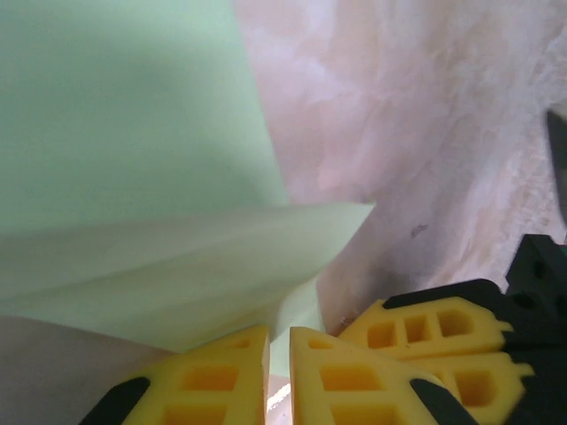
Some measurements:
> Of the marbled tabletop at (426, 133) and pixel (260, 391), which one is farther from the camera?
the marbled tabletop at (426, 133)
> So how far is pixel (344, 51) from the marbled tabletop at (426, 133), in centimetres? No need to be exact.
about 6 centimetres
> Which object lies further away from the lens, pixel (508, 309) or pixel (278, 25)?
pixel (508, 309)
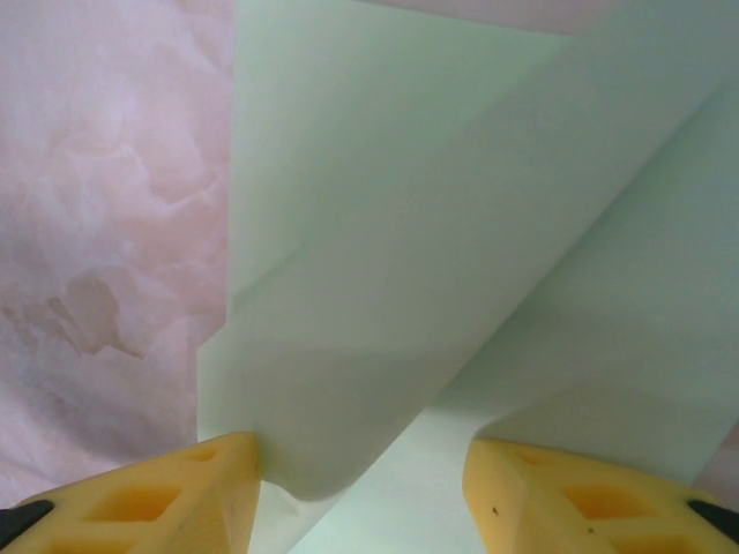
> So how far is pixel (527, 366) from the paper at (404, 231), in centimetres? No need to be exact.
about 3 centimetres
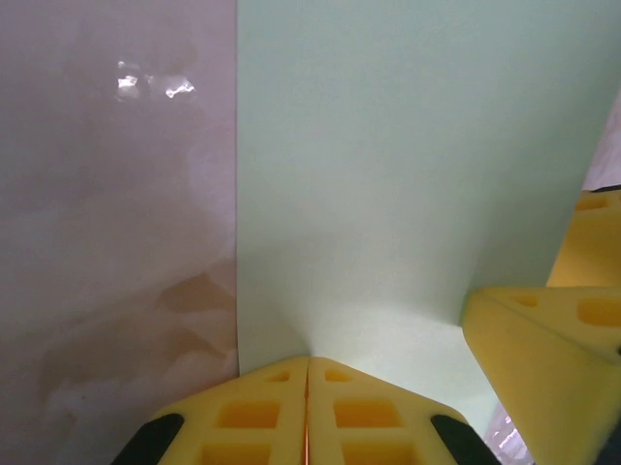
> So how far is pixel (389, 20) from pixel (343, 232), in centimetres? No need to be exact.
about 4 centimetres
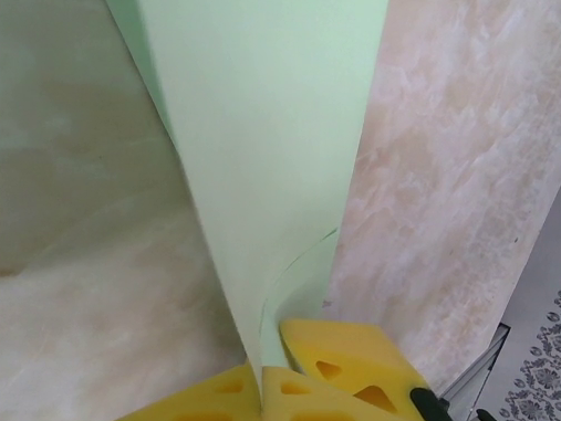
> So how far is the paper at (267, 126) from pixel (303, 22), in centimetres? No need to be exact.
about 3 centimetres
